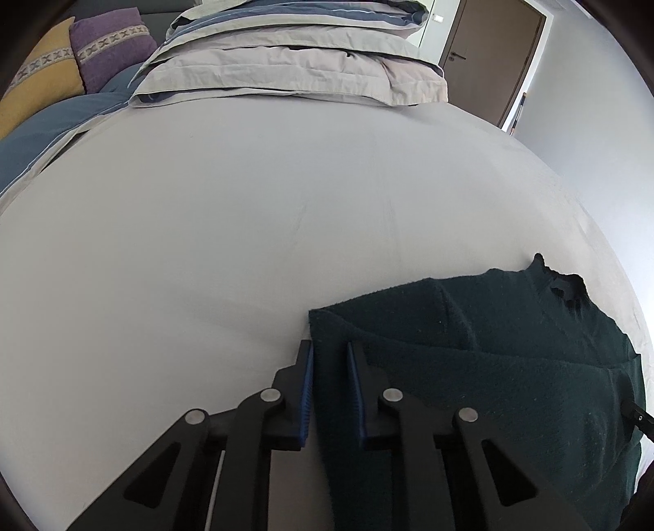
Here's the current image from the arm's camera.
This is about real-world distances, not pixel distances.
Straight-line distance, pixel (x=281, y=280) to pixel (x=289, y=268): 1.1 centimetres.
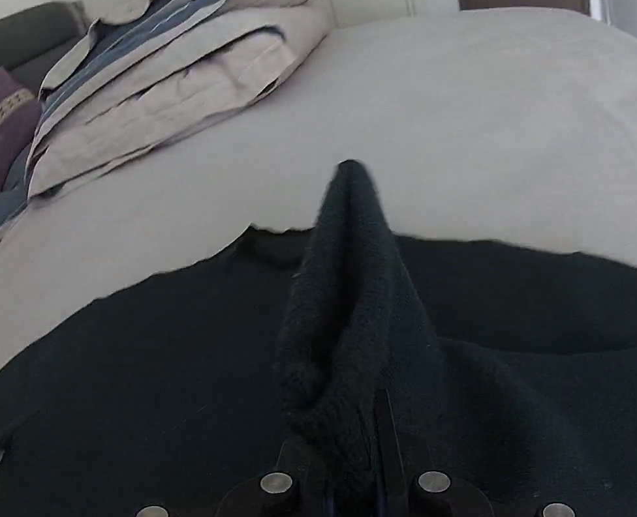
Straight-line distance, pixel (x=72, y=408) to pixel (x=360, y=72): 69.2 centimetres.
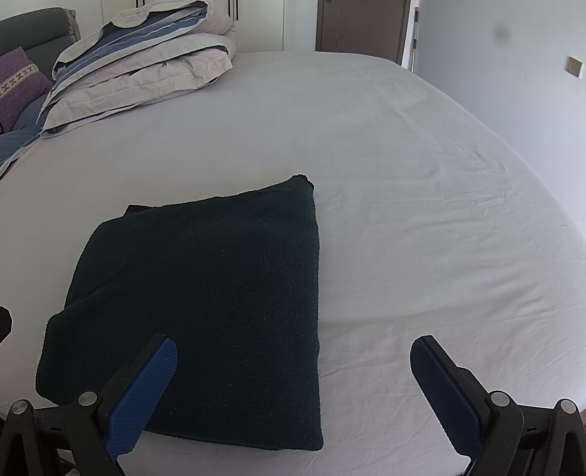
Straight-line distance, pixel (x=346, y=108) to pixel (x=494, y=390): 67.4 centimetres.
